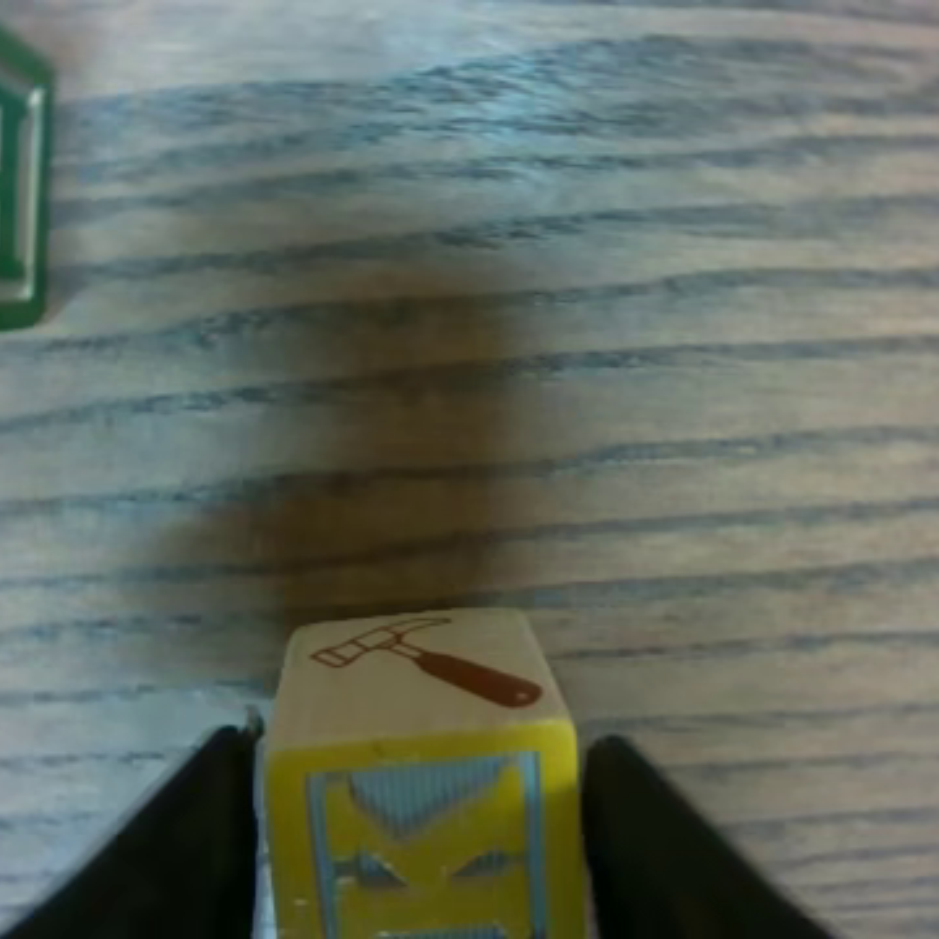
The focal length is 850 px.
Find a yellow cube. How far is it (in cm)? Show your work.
Location: (418, 739)
Edge pixels: (264, 774), (577, 774)
Size in pixels = 577 - 264 = 313 px
True size ~ 2.9 cm
Depth = focal length * true size / size in pixels = 850 * 2.9 / 313 = 7.9 cm
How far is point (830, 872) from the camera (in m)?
0.12
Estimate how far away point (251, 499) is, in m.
0.10
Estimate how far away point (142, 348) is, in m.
0.10
